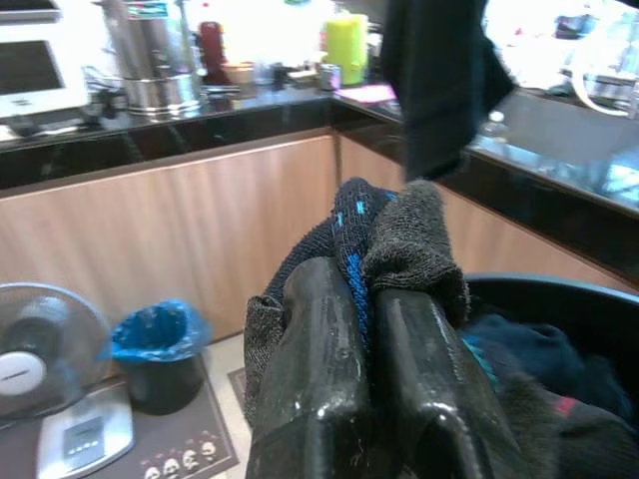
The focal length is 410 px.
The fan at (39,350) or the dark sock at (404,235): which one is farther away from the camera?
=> fan
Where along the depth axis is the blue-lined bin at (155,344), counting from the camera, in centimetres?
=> 112.9
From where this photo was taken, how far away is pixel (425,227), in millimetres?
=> 93
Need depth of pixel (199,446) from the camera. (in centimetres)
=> 102.6
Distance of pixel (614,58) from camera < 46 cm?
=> No.
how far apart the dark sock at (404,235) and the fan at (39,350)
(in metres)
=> 1.039
